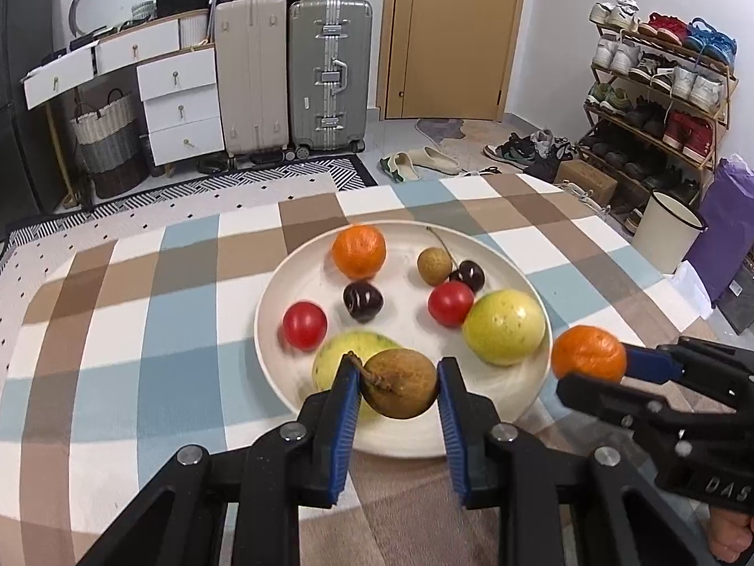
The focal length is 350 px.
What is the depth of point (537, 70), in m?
1.83
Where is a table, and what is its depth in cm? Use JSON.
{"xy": [129, 319], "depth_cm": 21.8}
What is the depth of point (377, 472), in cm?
16.7
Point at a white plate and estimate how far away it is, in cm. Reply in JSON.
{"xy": [296, 285], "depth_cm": 24.9}
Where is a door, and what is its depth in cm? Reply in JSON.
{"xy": [453, 22], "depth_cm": 163.1}
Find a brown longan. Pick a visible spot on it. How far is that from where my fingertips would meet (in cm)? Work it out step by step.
Where the fingertips would meet: pixel (397, 367), depth ≈ 13.1 cm
Brown longan: pixel (403, 383), depth ≈ 10.8 cm
Ahead = object depth − fingertip depth = 10.8 − 13.1 = -2.3 cm
Right of the fingertips ≈ 0.2 cm
Down from the fingertips ≈ 0.0 cm
Straight-line distance = √(ahead² + right² + down²) = √((-2.3)² + 0.2² + 0.0²) = 2.3 cm
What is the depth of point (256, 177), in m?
1.30
